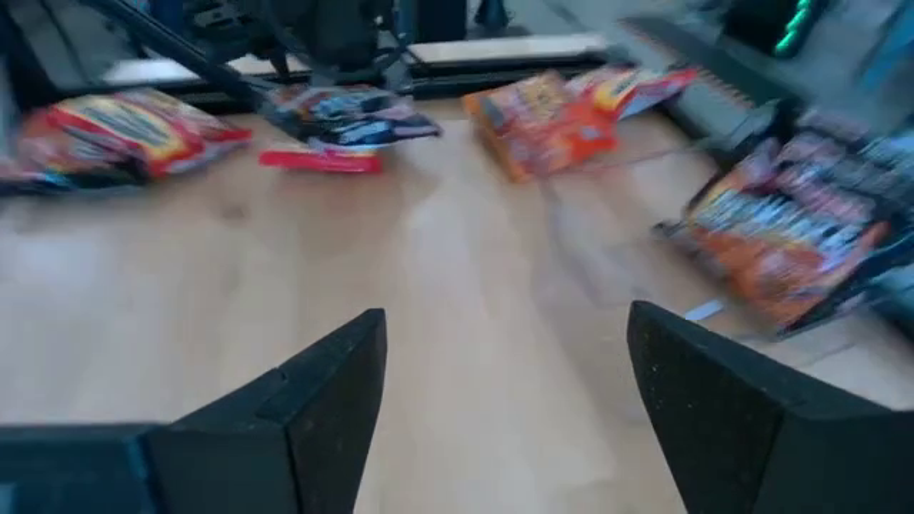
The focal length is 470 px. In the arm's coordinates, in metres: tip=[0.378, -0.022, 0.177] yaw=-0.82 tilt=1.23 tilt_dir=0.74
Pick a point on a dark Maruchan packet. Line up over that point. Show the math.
Dark Maruchan packet: at (794, 226)
Spot straight below the gripper: below the image
Error right in the image ≈ 0.224 m
Error up in the image ≈ 0.184 m
Image right, in the arm's axes = (cos(yaw), sin(yaw)) = (cos(-0.82), sin(-0.82)) = (0.682, -0.731)
Image up, in the arm's axes = (-sin(yaw), cos(yaw)) = (0.731, 0.682)
Move = error right * image right + error up * image up = 0.224 * (0.682, -0.731) + 0.184 * (0.731, 0.682) = (0.287, -0.038) m
New position = tip + move = (0.378, -0.022) + (0.287, -0.038) = (0.665, -0.060) m
Length of the move = sqrt(0.287^2 + (-0.038)^2) = 0.290 m
Lined up already (within 0.02 m)? 0.290 >= 0.02, so no
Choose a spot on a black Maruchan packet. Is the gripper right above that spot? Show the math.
Black Maruchan packet: at (353, 116)
Spot straight below the gripper: below the image
Error right in the image ≈ -0.103 m
Error up in the image ≈ 0.333 m
Image right, in the arm's axes = (cos(yaw), sin(yaw)) = (cos(-0.82), sin(-0.82)) = (0.682, -0.731)
Image up, in the arm's axes = (-sin(yaw), cos(yaw)) = (0.731, 0.682)
Move = error right * image right + error up * image up = -0.103 * (0.682, -0.731) + 0.333 * (0.731, 0.682) = (0.173, 0.302) m
New position = tip + move = (0.378, -0.022) + (0.173, 0.302) = (0.551, 0.280) m
Length of the move = sqrt(0.173^2 + 0.302^2) = 0.348 m
Lined up (within 0.02 m)? 0.348 >= 0.02, so no
